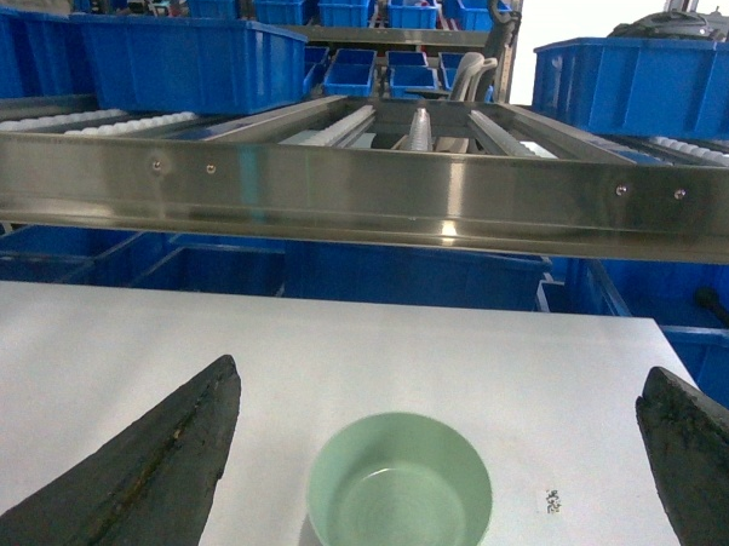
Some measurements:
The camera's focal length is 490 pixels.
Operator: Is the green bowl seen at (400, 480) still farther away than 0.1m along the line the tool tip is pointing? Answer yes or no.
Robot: yes
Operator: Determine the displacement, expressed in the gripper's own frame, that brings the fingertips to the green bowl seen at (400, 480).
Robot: left 0.010m, then down 0.248m, then forward 0.154m
